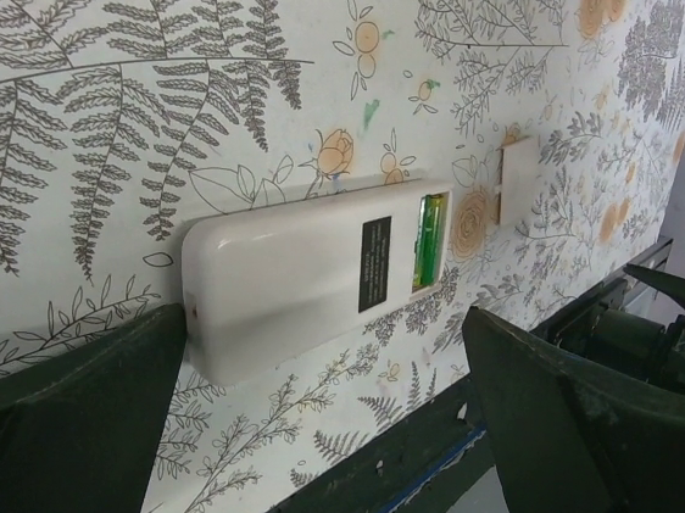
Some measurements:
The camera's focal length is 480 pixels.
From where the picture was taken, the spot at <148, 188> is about 13 cm away.
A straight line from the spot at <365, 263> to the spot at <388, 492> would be 18 cm long.
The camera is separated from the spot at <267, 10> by 14 cm.
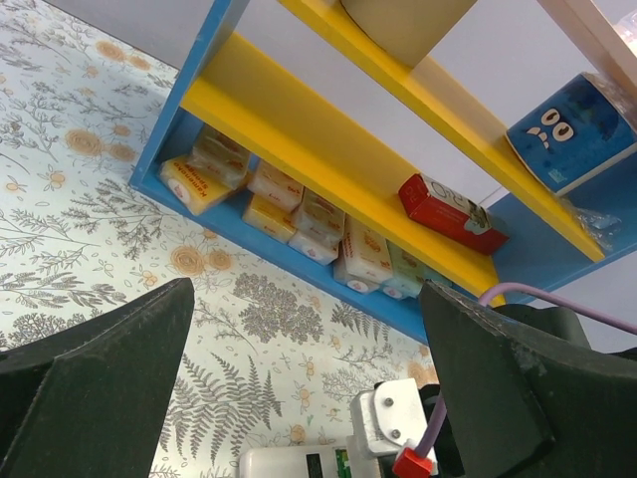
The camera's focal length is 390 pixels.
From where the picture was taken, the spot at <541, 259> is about 53 cm away.
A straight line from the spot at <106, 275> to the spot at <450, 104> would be 39 cm long.
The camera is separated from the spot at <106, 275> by 38 cm.
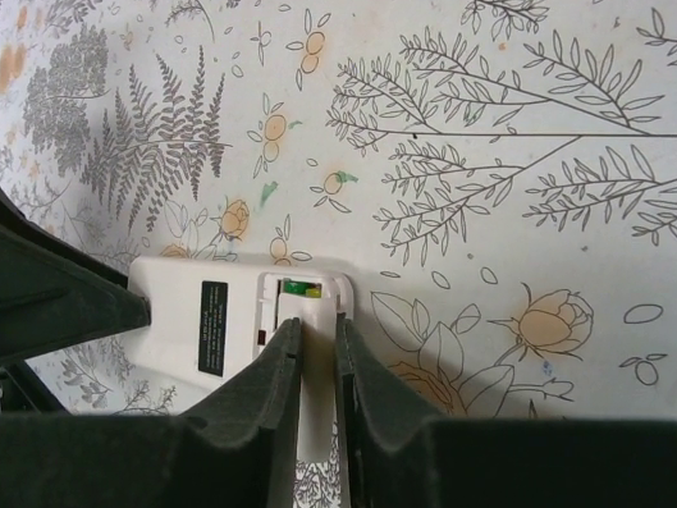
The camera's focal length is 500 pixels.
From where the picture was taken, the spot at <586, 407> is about 13 cm away.
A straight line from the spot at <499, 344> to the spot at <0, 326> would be 20 cm long.
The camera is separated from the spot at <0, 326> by 20 cm.
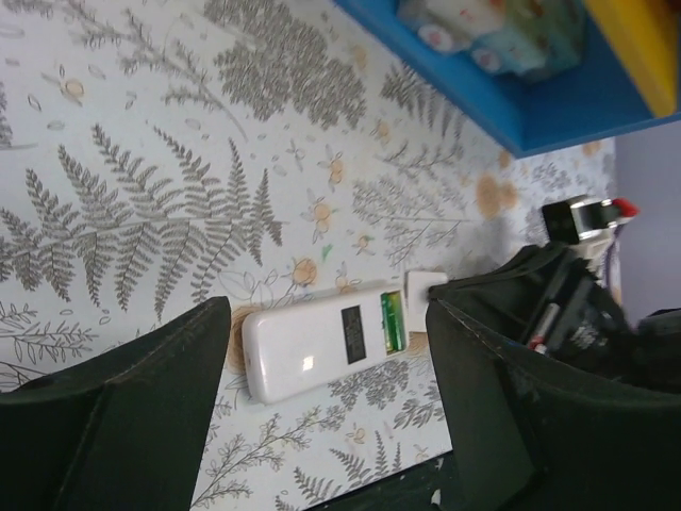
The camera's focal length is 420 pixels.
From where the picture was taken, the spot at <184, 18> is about 23 cm away.
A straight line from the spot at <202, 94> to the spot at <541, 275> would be 28 cm long.
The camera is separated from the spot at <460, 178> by 39 cm.
